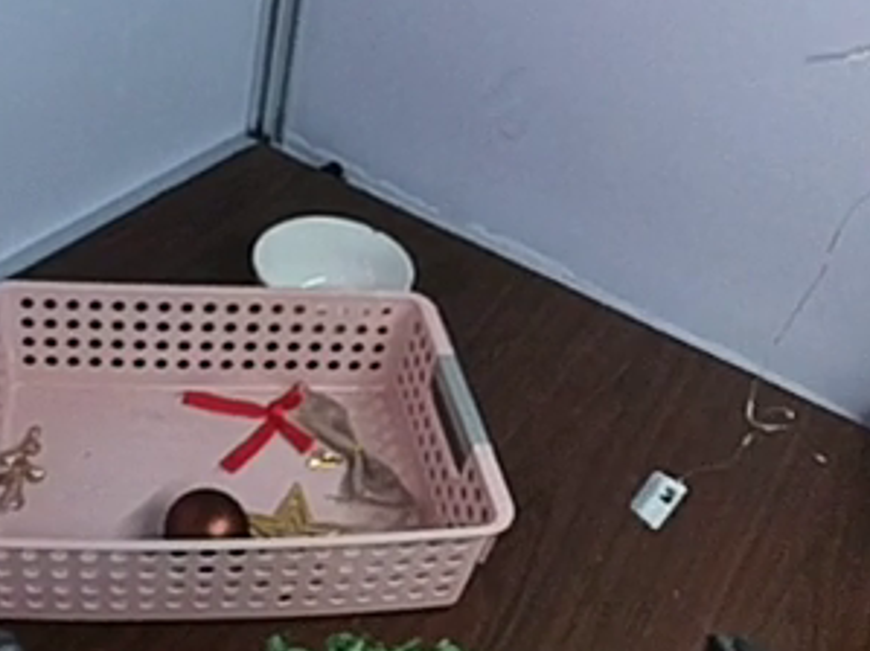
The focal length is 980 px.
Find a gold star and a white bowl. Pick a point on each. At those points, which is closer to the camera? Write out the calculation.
Gold star: at (286, 515), depth: about 57.7 cm
White bowl: at (306, 254), depth: about 73.6 cm
Comparison: 57.7 < 73.6
Closer: gold star
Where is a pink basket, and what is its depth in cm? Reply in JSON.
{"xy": [91, 364], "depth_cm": 63.6}
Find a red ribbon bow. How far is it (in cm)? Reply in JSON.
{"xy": [274, 414], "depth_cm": 64.8}
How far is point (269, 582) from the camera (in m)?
0.486
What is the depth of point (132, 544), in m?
0.446
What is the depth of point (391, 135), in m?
0.970
